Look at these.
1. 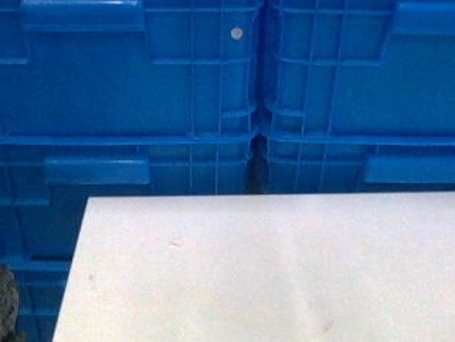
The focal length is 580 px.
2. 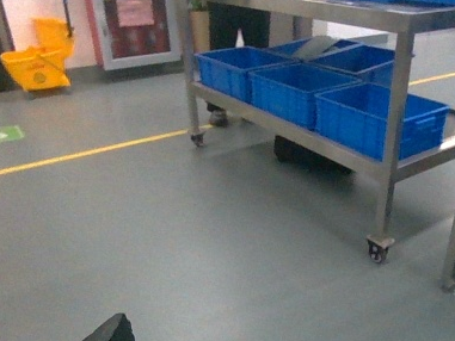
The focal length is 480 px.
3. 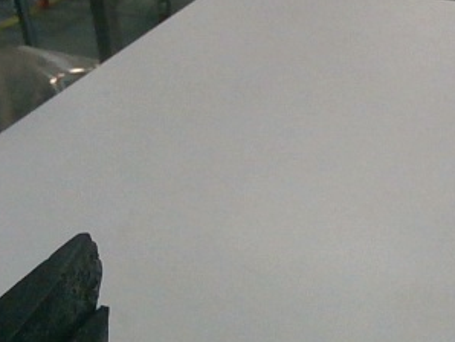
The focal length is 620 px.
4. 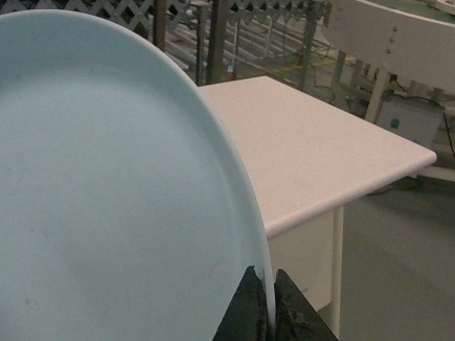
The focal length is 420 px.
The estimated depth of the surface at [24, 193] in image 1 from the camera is 58 centimeters.
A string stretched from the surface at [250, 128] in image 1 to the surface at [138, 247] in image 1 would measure 16 centimeters.
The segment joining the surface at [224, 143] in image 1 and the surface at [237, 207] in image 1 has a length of 6 centimeters.
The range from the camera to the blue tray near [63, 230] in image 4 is 13 centimeters.
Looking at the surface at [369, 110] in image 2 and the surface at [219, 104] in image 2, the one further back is the surface at [219, 104] in image 2.
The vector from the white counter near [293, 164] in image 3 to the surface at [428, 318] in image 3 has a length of 22 centimeters.
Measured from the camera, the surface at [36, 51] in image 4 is 14 centimeters away.
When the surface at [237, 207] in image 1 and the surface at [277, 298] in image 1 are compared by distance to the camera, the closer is the surface at [277, 298] in image 1.
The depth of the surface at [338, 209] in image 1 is 56 centimeters.
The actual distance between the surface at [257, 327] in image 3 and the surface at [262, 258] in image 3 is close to 7 centimeters.
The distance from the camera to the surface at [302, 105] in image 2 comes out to 196 centimeters.
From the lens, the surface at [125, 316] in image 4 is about 12 centimeters away.
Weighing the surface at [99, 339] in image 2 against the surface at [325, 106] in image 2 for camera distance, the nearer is the surface at [99, 339] in image 2.
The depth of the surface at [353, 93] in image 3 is 68 centimeters.
